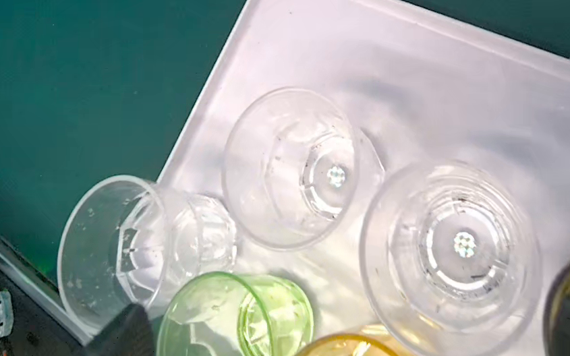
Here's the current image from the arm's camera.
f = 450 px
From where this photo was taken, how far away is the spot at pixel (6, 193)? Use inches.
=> Judging by eye, the spot at pixel (6, 193) is 19.7 inches from the camera.
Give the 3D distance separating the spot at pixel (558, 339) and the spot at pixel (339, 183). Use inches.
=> A string stretched from the spot at pixel (558, 339) to the spot at pixel (339, 183) would measure 9.6 inches.
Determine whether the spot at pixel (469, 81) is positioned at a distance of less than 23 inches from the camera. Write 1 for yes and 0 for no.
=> 1
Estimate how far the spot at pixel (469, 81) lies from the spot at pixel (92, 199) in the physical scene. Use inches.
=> The vector from the spot at pixel (92, 199) to the spot at pixel (469, 81) has a length of 10.3 inches.
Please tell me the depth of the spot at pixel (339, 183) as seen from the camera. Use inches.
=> From where the picture was taken, the spot at pixel (339, 183) is about 13.2 inches away.
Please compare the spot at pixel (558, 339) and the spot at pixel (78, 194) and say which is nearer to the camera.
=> Measured from the camera, the closer of the spot at pixel (558, 339) and the spot at pixel (78, 194) is the spot at pixel (558, 339).
